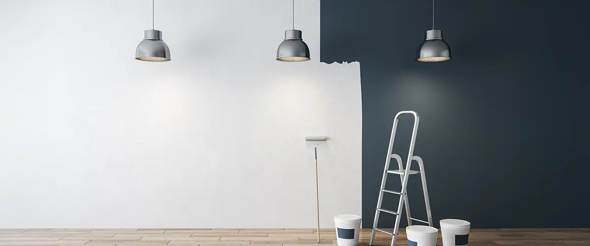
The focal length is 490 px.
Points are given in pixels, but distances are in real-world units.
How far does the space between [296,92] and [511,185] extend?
238 cm

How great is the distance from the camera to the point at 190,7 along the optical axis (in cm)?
496

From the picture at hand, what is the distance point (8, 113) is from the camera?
4.93 meters

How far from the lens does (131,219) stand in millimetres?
4973

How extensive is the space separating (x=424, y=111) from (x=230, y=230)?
2285mm

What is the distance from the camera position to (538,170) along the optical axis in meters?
4.99

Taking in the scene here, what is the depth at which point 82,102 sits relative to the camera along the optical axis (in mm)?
4938

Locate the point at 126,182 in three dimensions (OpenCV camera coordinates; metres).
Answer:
(-1.71, 0.61, 4.97)

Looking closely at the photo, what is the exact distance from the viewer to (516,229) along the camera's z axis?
495 cm

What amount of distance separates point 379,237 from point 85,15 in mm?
3642

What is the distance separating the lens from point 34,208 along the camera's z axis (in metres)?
4.96

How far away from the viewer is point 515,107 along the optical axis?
16.3ft

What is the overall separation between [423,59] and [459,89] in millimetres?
635

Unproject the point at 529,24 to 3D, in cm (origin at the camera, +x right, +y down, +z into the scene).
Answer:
(237, -100, 496)

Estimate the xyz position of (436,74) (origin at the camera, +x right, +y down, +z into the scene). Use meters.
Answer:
(1.43, -0.49, 4.94)

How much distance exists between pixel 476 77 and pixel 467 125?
49cm

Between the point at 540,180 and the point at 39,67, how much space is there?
205 inches

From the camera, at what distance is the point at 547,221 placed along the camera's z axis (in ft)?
16.4
